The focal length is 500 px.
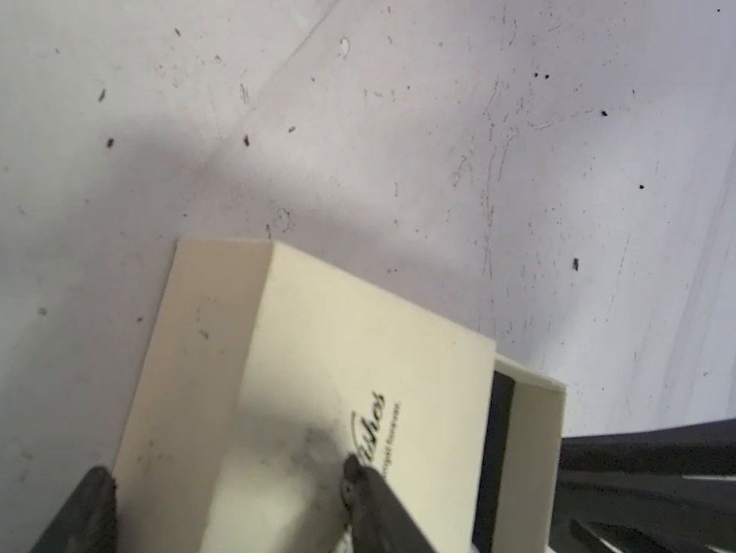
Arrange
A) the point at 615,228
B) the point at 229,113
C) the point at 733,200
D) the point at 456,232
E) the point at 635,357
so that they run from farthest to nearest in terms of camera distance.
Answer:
the point at 733,200
the point at 635,357
the point at 615,228
the point at 456,232
the point at 229,113

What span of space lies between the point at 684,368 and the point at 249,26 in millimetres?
381

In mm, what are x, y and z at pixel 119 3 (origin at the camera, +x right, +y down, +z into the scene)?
(-51, -54, 91)

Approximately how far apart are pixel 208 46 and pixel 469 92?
0.12 m

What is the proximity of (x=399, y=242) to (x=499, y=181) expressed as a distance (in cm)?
6.7

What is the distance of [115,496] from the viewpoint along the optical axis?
86 mm

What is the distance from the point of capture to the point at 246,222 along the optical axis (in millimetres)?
121

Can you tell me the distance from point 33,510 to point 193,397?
0.04 metres

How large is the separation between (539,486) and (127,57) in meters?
0.17

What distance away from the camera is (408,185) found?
0.17 metres

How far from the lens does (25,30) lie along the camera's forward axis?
78 mm

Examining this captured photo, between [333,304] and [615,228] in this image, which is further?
[615,228]

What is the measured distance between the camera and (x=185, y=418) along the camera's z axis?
0.294ft

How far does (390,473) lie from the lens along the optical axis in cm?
11.4

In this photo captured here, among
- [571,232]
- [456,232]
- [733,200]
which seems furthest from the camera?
[733,200]

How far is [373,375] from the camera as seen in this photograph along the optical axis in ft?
0.35

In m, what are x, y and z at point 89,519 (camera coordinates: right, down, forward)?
(-0.043, 0.036, 0.074)

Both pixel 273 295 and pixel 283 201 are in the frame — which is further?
pixel 283 201

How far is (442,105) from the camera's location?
0.600ft

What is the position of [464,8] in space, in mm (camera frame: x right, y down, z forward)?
(35, -94, 191)

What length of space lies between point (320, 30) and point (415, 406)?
9.5cm

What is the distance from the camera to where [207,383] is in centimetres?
8.8

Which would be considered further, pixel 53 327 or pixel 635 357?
pixel 635 357
